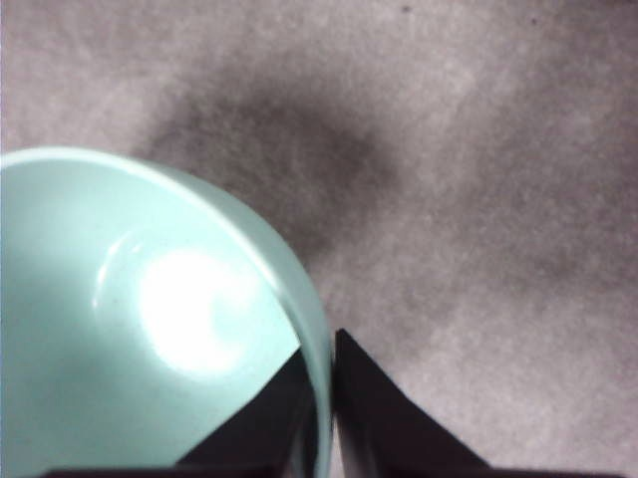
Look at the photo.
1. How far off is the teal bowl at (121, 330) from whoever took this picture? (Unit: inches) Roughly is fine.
about 6 in
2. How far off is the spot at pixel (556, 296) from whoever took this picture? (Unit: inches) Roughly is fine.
about 5 in
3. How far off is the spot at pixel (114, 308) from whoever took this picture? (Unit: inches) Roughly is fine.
about 6 in
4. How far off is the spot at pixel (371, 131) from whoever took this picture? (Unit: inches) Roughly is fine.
about 5 in
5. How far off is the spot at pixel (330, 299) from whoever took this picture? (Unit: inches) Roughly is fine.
about 6 in
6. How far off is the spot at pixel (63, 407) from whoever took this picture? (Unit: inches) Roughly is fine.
about 6 in
